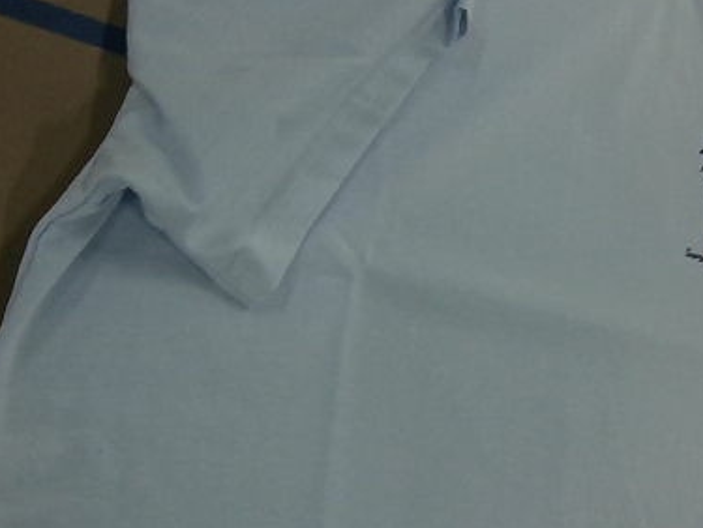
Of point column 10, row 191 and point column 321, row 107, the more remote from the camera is point column 321, row 107.
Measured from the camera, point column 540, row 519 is 40 cm away.
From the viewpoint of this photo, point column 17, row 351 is 29 cm away.
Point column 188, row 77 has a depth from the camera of 32 cm.
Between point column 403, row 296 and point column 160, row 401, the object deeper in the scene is point column 403, row 296.
